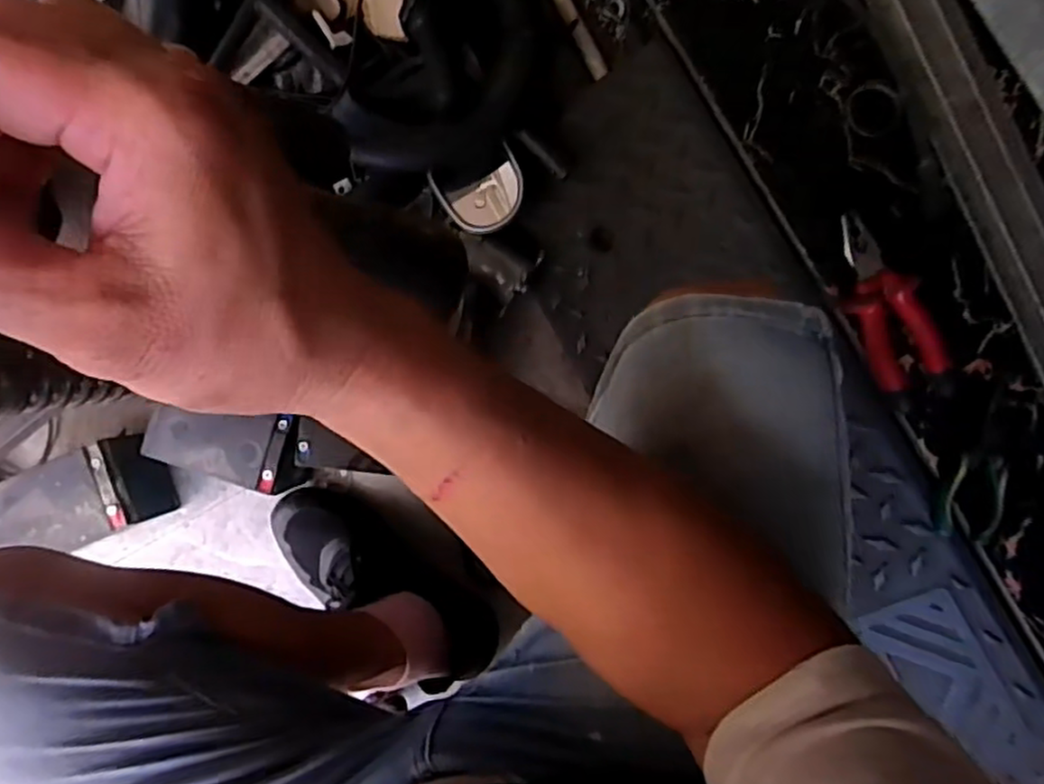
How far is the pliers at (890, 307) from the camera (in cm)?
66.3
